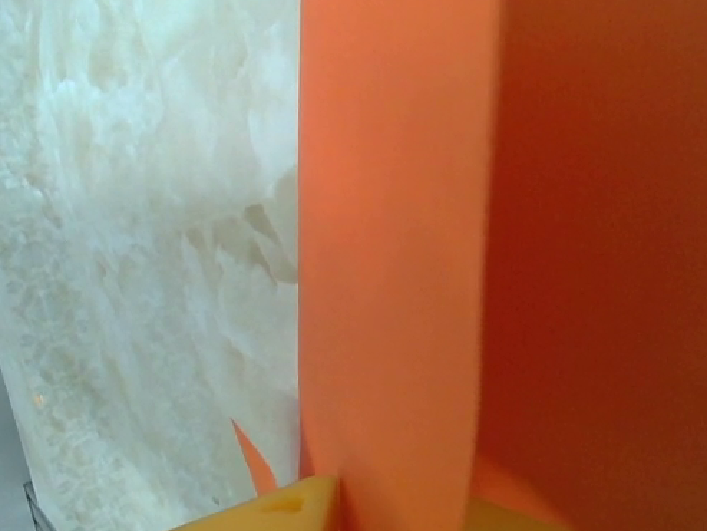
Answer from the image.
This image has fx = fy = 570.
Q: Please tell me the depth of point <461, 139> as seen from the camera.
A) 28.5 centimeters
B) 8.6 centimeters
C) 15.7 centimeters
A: B)
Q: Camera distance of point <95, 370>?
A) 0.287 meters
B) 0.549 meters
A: A)
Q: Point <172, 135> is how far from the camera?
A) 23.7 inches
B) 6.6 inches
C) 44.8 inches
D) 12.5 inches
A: B)
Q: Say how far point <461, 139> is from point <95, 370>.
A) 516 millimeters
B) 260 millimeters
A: B)
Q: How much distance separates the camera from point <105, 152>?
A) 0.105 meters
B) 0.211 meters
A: B)
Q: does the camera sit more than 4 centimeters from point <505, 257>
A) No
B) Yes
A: B)
